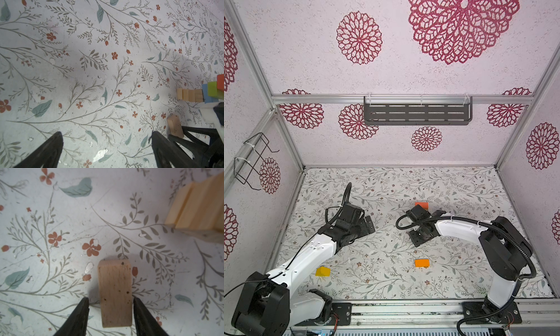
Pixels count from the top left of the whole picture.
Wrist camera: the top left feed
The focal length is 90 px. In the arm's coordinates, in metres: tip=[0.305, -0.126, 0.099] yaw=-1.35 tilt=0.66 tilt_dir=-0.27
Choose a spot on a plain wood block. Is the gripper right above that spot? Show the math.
Plain wood block: at (175, 126)
Where the gripper would land: (90, 116)
Error right in the picture ≈ 0.221 m
Error up in the picture ≈ -0.039 m
Picture right, in the arm's axes = (cos(yaw), sin(yaw)) = (cos(-1.35), sin(-1.35)) = (0.219, -0.976)
Picture up, in the arm's axes = (-sin(yaw), cos(yaw)) = (0.976, 0.219)
Move = error right · picture right + error up · picture up = 0.221 · (0.219, -0.976) + (-0.039) · (0.976, 0.219) = (0.010, -0.224) m
New position = tip + move = (0.305, -0.126) + (0.010, -0.224) = (0.315, -0.350) m
Length of the move = √(0.010² + (-0.224)²) = 0.224 m
Lined up (within 0.02 m)? 0.224 ≥ 0.02, so no
